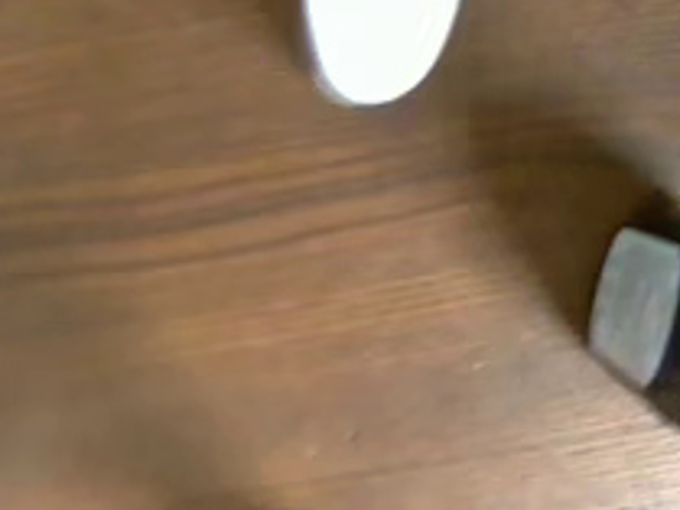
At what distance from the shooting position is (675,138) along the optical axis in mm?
317

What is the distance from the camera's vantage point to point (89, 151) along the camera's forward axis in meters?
0.31

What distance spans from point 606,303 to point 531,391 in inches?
1.54

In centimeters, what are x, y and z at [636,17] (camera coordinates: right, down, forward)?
(8.6, -7.0, 31.2)

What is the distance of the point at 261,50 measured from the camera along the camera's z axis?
0.31 metres

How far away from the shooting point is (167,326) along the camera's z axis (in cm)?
31.7

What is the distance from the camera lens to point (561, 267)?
0.32 meters

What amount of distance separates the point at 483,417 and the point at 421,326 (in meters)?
0.03

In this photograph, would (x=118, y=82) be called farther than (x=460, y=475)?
No

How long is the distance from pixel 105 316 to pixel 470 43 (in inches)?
5.33

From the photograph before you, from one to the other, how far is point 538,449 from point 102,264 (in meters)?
0.14

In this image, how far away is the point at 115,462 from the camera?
12.69 inches

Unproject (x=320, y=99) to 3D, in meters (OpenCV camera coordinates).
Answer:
(-0.006, -0.046, 0.310)

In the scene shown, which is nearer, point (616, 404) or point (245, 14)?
point (245, 14)

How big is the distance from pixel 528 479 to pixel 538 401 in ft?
0.08

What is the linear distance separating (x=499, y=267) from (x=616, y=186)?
4.2 centimetres

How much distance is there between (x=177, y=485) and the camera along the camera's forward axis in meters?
0.32

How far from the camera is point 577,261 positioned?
0.32 meters

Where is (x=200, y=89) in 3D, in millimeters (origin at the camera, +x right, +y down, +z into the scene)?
(-42, -49, 308)

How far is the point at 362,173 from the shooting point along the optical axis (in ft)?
1.03
